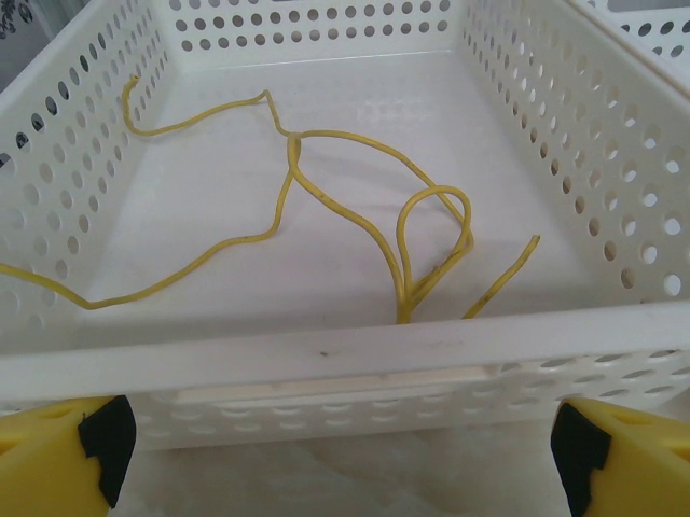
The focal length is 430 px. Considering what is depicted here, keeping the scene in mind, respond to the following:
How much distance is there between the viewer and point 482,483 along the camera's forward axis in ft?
0.462

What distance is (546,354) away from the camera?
8.3 cm

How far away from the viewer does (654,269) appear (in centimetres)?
15.3

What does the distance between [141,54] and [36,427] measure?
0.948 feet

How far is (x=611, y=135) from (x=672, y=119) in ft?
0.098

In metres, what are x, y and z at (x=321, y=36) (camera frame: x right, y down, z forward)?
(-0.013, -0.181, 0.338)

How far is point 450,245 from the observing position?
0.208m

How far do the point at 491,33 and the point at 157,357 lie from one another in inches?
11.70

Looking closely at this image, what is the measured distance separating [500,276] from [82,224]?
0.201m

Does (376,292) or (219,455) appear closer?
(219,455)

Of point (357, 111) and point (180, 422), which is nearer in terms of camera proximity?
point (180, 422)

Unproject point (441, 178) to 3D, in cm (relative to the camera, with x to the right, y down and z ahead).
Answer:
(5.9, -4.8, 24.2)

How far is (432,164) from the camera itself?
0.251 meters

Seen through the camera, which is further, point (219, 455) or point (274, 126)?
point (274, 126)

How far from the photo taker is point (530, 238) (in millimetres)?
208

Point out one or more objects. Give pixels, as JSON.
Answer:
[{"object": "yellow cable", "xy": [325, 198]}]

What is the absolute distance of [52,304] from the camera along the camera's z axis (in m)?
0.174

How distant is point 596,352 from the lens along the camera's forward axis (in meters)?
0.084
